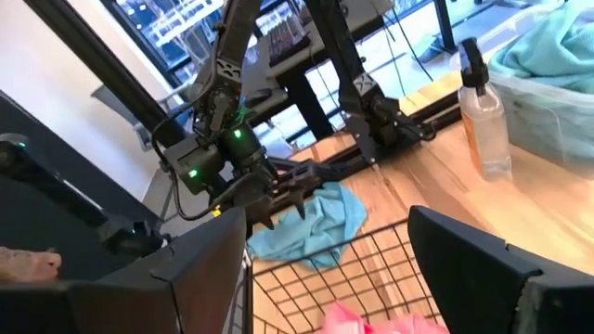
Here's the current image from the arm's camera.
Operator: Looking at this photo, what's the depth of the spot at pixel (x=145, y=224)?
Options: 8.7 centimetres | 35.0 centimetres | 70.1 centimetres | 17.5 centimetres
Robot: 70.1 centimetres
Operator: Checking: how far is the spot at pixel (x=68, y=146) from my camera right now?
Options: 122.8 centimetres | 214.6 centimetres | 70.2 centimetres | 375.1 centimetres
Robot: 214.6 centimetres
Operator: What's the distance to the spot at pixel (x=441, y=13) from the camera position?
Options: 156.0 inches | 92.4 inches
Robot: 92.4 inches
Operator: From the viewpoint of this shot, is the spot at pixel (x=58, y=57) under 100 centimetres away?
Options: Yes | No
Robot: No
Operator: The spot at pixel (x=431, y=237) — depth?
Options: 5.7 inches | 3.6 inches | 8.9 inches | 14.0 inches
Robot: 3.6 inches
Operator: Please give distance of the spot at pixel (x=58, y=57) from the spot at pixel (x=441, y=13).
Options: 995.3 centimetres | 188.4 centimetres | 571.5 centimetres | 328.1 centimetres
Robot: 328.1 centimetres
